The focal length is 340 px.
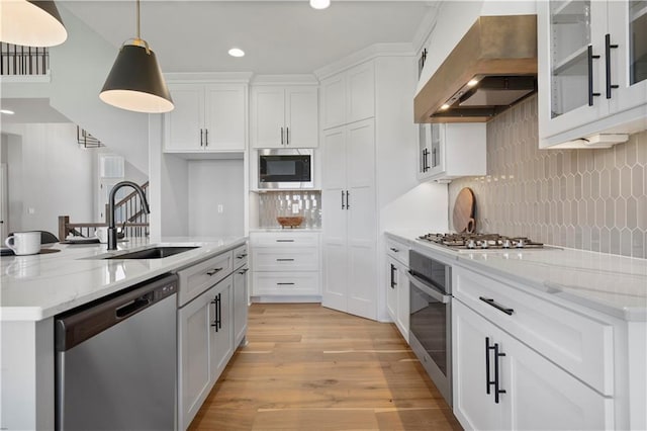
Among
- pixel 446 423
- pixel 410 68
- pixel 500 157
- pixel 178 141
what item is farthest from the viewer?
pixel 178 141

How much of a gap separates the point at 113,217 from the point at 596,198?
2.42m

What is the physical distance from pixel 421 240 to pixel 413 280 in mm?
270

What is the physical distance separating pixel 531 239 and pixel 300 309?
8.40 ft

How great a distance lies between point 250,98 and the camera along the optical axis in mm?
4180

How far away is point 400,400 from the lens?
199cm

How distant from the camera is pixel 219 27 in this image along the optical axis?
3088 mm

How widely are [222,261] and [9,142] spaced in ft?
25.9

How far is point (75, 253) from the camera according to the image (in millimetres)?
1647

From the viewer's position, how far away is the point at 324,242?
155 inches

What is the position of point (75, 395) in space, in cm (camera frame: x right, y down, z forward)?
(-62, 45, 85)

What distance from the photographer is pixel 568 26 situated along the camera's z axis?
1305 mm

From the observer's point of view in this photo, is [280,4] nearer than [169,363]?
No

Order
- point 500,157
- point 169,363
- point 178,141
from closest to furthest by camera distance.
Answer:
point 169,363
point 500,157
point 178,141

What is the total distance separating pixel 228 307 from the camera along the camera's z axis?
225cm

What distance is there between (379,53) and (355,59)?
283 millimetres

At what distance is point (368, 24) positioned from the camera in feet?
9.96

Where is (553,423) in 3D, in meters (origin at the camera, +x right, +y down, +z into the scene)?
(0.63, 0.57, 0.93)

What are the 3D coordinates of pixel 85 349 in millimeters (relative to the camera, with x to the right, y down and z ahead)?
(-623, 350, 889)

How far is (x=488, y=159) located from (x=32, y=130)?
9.13 m

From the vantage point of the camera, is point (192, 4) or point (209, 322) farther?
point (192, 4)

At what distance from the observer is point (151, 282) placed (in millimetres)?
1298

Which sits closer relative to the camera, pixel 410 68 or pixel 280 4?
pixel 280 4
